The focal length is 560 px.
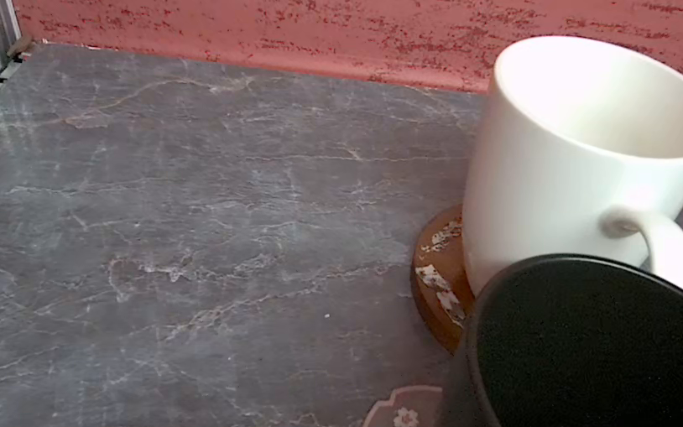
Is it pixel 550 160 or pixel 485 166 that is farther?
pixel 485 166

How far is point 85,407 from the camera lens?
0.225 meters

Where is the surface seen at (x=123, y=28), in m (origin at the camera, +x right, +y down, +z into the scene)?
(-0.174, -0.138, 0.449)

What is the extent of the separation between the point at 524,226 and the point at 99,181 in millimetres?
234

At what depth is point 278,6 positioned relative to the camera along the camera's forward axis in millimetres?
431

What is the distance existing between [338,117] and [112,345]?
0.209 metres

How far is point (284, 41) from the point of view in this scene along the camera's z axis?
1.474ft

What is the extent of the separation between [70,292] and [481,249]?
0.617ft

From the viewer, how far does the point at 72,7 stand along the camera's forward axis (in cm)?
44.1

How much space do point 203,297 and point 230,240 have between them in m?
0.038

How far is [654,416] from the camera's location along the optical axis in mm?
177

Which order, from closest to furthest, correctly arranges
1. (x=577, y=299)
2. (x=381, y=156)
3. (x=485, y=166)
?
(x=577, y=299), (x=485, y=166), (x=381, y=156)

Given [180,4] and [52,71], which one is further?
[180,4]

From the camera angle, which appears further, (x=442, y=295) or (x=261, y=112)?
(x=261, y=112)

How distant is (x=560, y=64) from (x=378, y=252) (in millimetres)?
125

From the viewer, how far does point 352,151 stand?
0.364 metres

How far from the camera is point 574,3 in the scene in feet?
1.370

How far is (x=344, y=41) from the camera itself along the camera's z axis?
447 mm

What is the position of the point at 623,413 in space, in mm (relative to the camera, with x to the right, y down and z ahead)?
(92, 61, 187)

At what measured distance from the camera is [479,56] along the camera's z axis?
0.449m

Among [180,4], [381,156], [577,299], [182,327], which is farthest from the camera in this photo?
[180,4]

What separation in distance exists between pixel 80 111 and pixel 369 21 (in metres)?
0.217

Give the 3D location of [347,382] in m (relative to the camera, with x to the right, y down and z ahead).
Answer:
(0.003, 0.068, 0.245)
